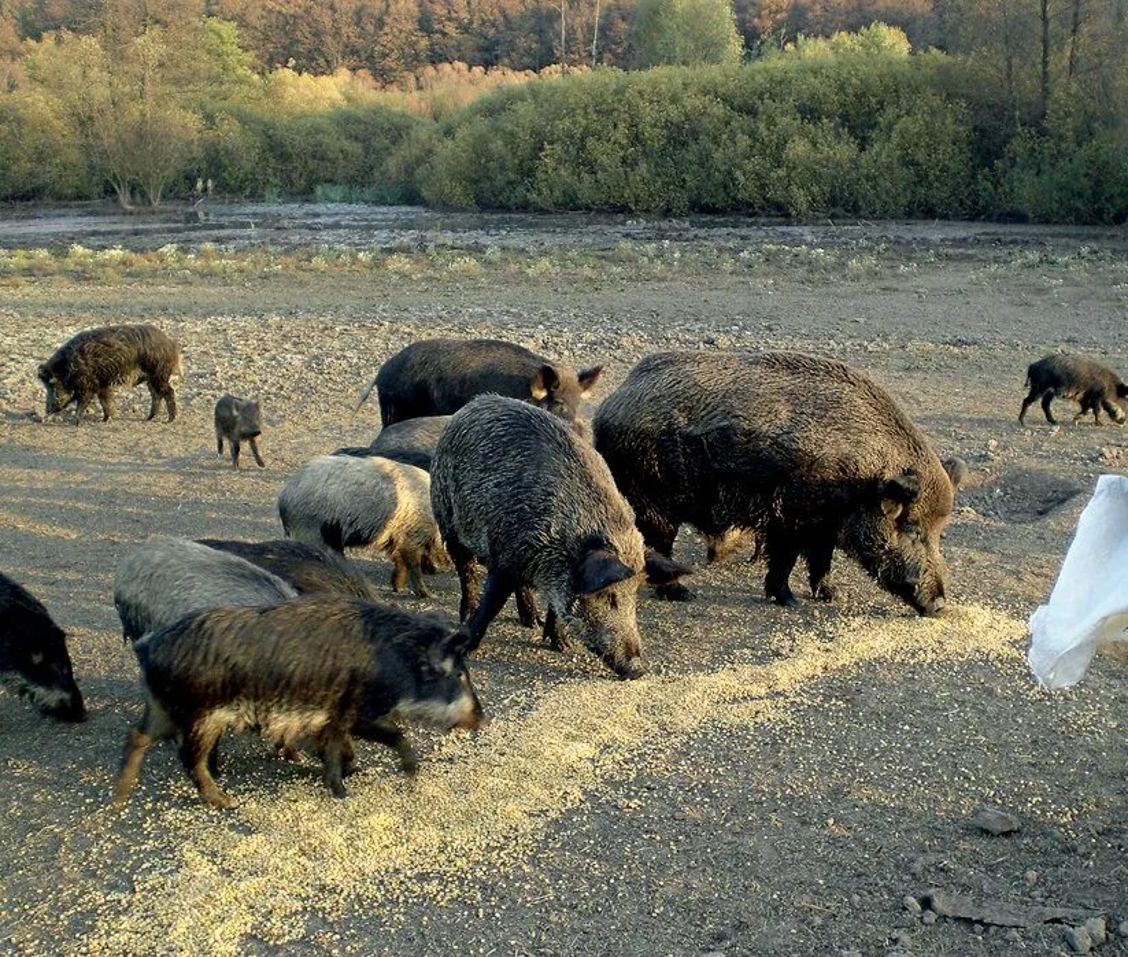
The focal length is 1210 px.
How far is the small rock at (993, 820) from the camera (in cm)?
449.2
